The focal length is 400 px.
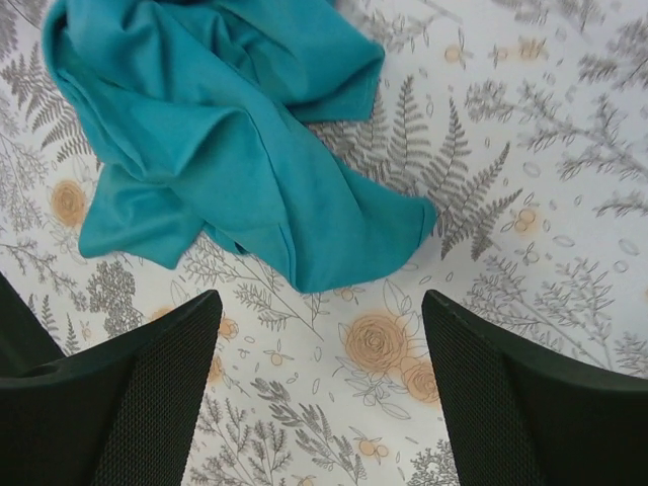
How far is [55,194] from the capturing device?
0.350m

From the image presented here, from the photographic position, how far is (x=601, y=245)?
0.728 feet

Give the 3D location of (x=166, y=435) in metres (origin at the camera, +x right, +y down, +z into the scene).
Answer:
(-0.039, 0.047, 0.099)

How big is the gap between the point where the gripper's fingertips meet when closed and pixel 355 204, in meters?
0.097

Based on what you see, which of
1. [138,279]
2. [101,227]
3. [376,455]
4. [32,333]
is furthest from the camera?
[32,333]

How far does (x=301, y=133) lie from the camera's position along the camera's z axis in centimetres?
22.7

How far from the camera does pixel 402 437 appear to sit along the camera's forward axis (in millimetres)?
271

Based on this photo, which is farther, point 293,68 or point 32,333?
point 32,333

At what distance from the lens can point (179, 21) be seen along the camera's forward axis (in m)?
0.234

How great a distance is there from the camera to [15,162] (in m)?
0.362

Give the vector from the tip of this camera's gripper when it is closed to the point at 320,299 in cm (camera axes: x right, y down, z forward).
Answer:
(-0.1, 1.7, 13.1)

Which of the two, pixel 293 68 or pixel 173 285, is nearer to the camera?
pixel 293 68

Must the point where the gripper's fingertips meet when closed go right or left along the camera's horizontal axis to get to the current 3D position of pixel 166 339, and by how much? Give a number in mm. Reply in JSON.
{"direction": "left", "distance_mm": 38}

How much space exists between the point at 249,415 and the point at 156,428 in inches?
9.22

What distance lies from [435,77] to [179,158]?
0.519 ft

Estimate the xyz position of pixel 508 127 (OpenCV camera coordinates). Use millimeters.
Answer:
(108, -70, 231)

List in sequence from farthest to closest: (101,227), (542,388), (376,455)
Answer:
(101,227) → (376,455) → (542,388)

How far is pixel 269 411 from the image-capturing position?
11.93 inches

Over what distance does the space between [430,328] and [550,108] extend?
0.163 metres

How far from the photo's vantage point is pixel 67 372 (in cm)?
7.4

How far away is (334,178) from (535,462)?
0.591ft

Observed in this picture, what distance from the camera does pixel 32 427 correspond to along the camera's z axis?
0.180ft

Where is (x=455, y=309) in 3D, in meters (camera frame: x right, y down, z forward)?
(0.040, 0.019, 0.122)

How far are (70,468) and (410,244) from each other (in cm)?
20.2

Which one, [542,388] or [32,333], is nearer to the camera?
[542,388]

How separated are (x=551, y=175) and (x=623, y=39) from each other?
0.076 metres

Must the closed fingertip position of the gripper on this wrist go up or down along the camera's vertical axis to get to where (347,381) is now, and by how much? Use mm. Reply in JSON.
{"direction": "down", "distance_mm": 75}
